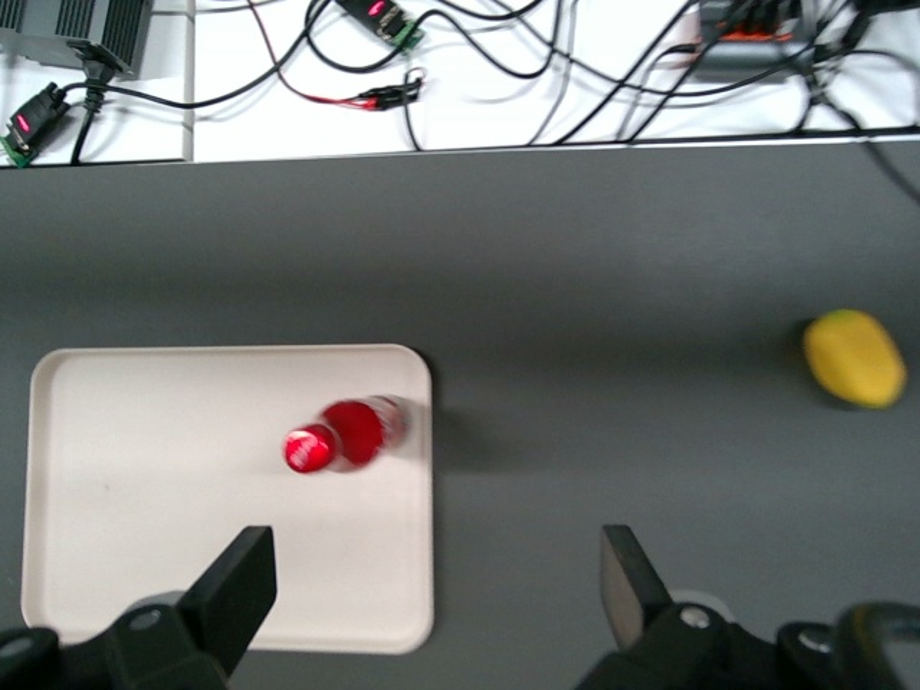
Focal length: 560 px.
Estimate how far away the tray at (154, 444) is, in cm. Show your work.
True span ≈ 38.1 cm
Edges: (26, 499), (431, 499)
Span in pixels = 431 - 26 = 405 px
Depth = focal length · true span / span in pixels = 560 · 38.1 / 405 = 52.7 cm
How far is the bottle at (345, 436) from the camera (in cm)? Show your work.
True span ≈ 4.6 cm
Edges: (330, 405), (360, 466)
Span in pixels = √((360 - 330)² + (466 - 405)²) = 68 px
Depth = focal length · true span / span in pixels = 560 · 4.6 / 68 = 37.9 cm
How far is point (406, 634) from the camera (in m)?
0.48
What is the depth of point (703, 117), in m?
0.49
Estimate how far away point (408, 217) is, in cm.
50.6
